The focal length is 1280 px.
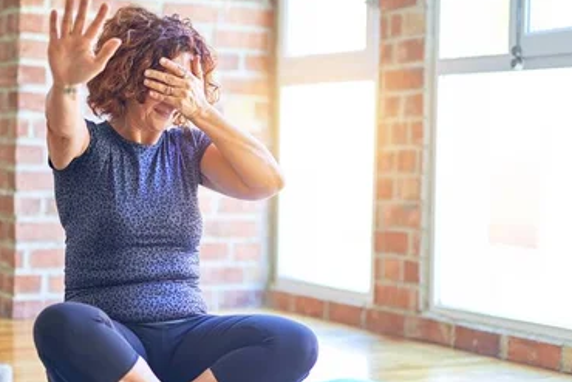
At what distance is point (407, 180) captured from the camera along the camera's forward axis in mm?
4513

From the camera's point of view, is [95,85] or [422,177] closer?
[95,85]

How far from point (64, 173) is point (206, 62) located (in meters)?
0.40

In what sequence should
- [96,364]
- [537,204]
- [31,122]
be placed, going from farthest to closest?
[31,122] → [537,204] → [96,364]

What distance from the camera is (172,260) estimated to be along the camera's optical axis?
2.84 meters

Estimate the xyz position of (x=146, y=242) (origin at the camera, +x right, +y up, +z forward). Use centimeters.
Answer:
(-31, -11, 280)

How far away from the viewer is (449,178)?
440 cm

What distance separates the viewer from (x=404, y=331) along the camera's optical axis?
14.8 feet

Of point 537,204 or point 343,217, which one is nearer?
point 537,204

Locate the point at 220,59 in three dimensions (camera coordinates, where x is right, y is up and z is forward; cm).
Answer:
(-26, 53, 517)

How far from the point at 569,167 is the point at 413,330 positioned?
90cm

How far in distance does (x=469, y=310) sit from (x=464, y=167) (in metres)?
0.48

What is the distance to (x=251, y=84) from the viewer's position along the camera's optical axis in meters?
5.27

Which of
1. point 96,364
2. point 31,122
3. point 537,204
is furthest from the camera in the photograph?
point 31,122

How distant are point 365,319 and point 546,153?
1.08 metres

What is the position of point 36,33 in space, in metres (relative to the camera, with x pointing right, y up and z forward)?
(-0.93, 0.58, 4.76)

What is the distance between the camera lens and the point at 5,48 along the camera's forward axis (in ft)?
15.9

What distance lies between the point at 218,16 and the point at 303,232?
942 mm

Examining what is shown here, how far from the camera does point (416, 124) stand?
4.46 metres

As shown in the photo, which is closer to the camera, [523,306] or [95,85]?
[95,85]

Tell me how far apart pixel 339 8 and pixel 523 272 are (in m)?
1.44

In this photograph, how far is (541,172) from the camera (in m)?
4.02

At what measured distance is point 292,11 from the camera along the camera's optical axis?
17.2 feet
